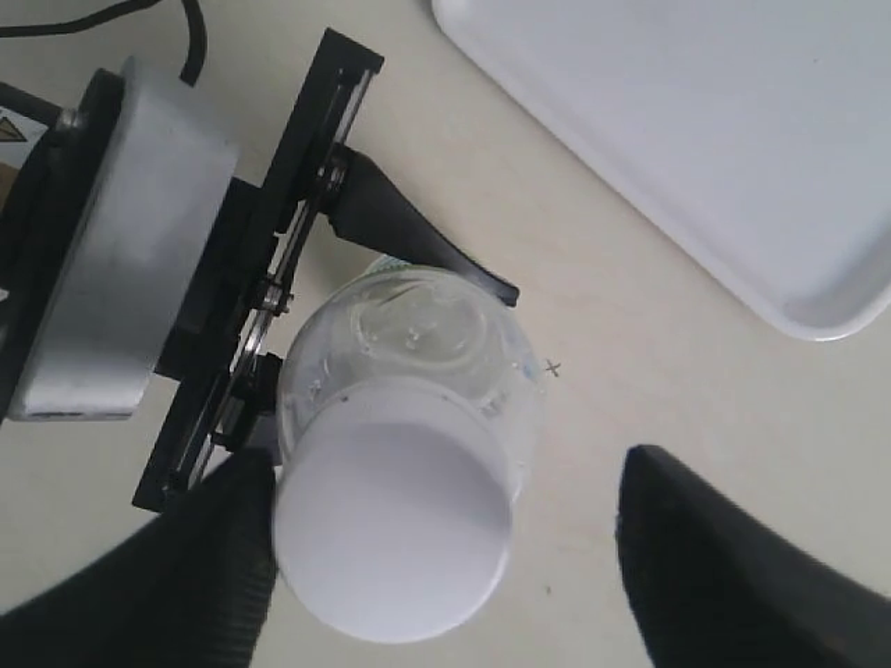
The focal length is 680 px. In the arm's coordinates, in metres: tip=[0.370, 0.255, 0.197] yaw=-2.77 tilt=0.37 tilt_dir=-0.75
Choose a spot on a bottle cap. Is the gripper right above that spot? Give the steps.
Bottle cap: pixel (391, 535)
Where the gripper would land: (452, 498)
Offset right in the picture ≈ -0.009 m
Offset up in the picture ≈ -0.003 m
Picture right, in the arm's axes = (cos(yaw), sin(yaw)) = (cos(-2.77), sin(-2.77)) = (-0.932, -0.363)
Picture up, in the arm's axes = (-sin(yaw), cos(yaw)) = (0.363, -0.932)
Move = offset right * picture right + offset up * picture up = -0.009 * (-0.932, -0.363) + (-0.003) * (0.363, -0.932) = (0.007, 0.006) m
Goal = tip + move = (0.370, 0.255) + (0.007, 0.006) = (0.377, 0.261) m
Length of the move = sqrt(0.007^2 + 0.006^2) = 0.009 m
Lined up (within 0.02 m)? 0.009 < 0.02, so yes
